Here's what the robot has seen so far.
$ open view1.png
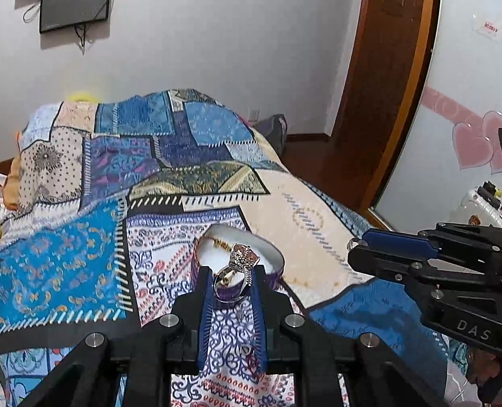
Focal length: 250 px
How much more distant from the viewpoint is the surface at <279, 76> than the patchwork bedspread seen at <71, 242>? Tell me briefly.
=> Just about 145 centimetres.
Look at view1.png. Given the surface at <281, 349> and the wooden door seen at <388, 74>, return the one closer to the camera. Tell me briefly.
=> The surface at <281, 349>.
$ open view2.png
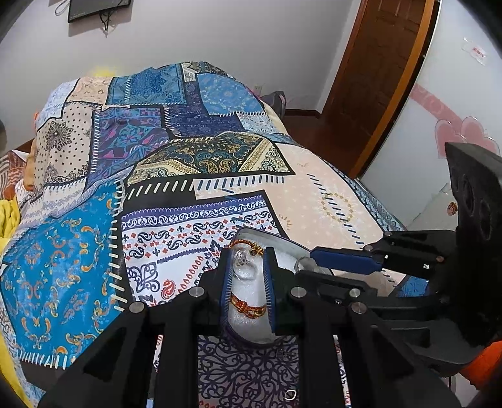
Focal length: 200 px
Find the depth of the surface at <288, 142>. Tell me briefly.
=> It's roughly 38 centimetres from the lens.
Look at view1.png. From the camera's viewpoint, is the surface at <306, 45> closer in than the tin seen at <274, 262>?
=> no
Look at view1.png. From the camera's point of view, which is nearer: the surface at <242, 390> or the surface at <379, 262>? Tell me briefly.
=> The surface at <379, 262> is in front.
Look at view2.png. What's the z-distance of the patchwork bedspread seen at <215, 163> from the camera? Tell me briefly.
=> Roughly 25 centimetres.
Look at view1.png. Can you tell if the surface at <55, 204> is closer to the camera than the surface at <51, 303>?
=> no
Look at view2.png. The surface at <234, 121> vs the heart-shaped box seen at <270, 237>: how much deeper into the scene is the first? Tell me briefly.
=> About 36 centimetres.
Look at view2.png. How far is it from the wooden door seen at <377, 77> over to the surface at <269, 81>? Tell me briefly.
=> I get 98 centimetres.
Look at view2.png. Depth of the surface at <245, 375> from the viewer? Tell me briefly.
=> About 11 centimetres.
